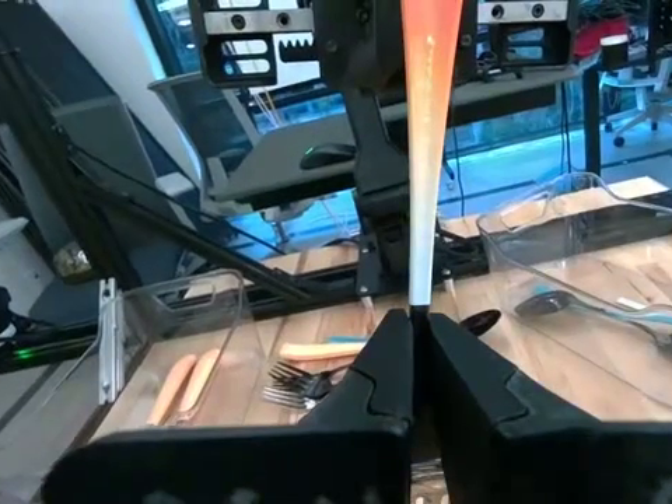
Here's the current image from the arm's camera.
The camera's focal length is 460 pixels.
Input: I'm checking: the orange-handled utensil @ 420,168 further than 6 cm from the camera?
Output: Yep
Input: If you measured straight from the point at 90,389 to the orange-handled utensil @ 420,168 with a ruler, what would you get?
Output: The distance is about 59.4 cm.
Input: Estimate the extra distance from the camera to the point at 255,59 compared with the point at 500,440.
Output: Depth difference is 16.8 cm.
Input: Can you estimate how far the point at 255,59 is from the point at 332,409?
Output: Roughly 20.2 cm in a straight line.
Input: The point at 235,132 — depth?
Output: About 211.6 cm from the camera.
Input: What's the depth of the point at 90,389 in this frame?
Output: 57.0 cm, roughly.
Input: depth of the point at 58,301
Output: About 180.6 cm from the camera.
